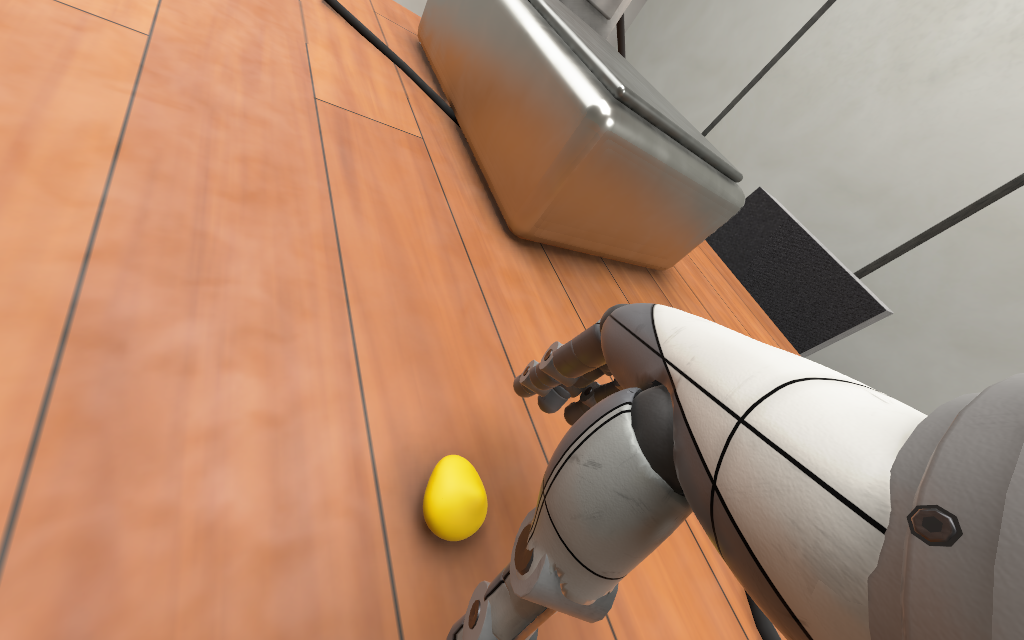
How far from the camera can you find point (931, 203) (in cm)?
125.1

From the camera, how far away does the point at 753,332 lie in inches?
30.42

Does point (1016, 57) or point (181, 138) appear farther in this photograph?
point (1016, 57)

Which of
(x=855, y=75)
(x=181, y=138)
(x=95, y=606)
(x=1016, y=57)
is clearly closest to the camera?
(x=95, y=606)

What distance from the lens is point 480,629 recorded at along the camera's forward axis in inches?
4.22

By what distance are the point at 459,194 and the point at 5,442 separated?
39.1 cm

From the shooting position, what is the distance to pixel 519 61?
433 mm

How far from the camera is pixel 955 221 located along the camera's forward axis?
4.234 feet

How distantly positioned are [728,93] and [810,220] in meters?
0.766

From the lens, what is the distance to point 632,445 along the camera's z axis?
0.258ft

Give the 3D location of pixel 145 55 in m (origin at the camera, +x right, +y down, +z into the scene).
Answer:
(-0.308, -0.222, 0.304)

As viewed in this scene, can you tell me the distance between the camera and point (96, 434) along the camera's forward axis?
0.159 meters

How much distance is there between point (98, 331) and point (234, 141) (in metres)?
0.198

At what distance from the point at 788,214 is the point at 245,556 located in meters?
1.368

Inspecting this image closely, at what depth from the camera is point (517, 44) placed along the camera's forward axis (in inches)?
17.22

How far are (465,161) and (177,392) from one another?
43.1 centimetres

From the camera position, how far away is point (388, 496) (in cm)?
20.7

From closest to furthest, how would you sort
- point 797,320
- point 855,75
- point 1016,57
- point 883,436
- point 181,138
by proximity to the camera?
point 883,436 < point 181,138 < point 797,320 < point 1016,57 < point 855,75

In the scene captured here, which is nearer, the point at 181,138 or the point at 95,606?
the point at 95,606

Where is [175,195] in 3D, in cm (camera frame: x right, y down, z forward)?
(-22.7, -8.4, 24.5)

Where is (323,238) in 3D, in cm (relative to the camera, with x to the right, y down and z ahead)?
(-15.2, -6.6, 29.2)

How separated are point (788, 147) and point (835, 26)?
0.464m

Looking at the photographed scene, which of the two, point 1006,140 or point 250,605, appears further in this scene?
point 1006,140
